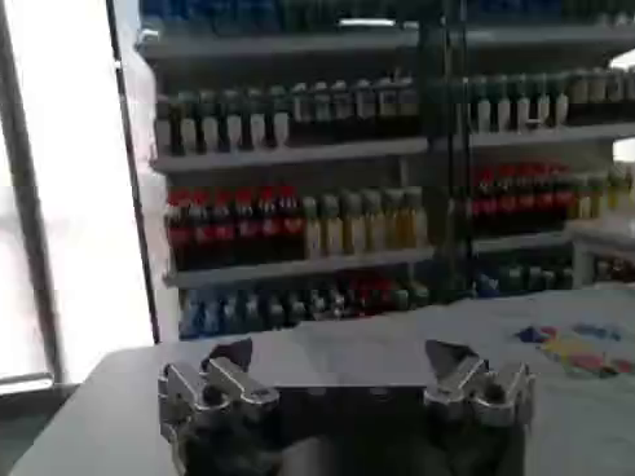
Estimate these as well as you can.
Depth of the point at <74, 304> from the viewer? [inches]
The point at <74, 304> sits about 74.9 in away.

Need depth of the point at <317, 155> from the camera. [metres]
I'd estimate 1.363 m.

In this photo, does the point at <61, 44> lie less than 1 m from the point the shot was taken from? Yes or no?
no

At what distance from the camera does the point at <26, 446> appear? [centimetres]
It's about 168.2 cm away.

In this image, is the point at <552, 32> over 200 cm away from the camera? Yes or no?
no

